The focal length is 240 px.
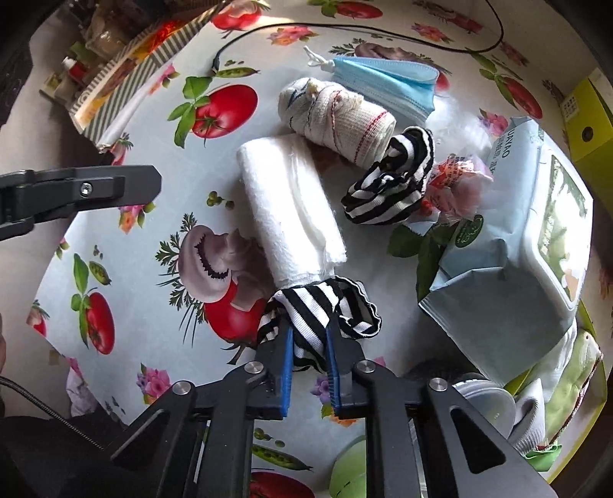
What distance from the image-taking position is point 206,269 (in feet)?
0.523

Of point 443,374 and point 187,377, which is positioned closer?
point 443,374

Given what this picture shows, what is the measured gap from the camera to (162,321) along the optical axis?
0.530ft

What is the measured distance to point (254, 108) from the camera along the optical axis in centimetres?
16.9

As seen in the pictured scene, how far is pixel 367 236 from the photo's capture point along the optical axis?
0.146 metres

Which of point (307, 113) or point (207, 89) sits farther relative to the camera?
point (207, 89)

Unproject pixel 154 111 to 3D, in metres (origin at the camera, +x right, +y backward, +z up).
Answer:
(-0.175, -0.189, 0.172)

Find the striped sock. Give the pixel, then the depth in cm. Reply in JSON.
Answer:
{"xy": [318, 310], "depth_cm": 10.9}

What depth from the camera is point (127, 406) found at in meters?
0.160

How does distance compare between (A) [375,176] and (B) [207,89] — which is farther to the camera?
(B) [207,89]

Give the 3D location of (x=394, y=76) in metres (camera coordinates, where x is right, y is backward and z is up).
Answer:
(0.066, -0.128, 0.139)

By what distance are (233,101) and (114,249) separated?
0.602ft

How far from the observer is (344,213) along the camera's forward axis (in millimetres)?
149

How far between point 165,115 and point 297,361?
266mm

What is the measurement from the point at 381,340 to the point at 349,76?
0.639ft

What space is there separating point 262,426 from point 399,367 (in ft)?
0.354

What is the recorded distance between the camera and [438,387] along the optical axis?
0.062 m

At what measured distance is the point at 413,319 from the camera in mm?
137
